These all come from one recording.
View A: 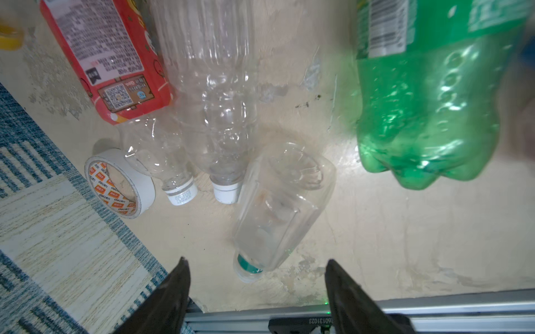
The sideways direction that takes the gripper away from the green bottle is left.
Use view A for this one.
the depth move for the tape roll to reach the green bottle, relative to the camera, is closer
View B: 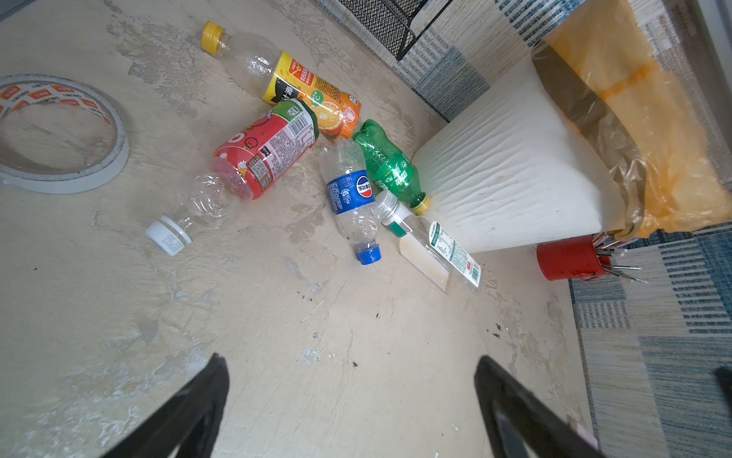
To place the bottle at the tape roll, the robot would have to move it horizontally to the left in the image.
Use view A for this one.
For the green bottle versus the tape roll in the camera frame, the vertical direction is up.
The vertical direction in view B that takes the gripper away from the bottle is down.
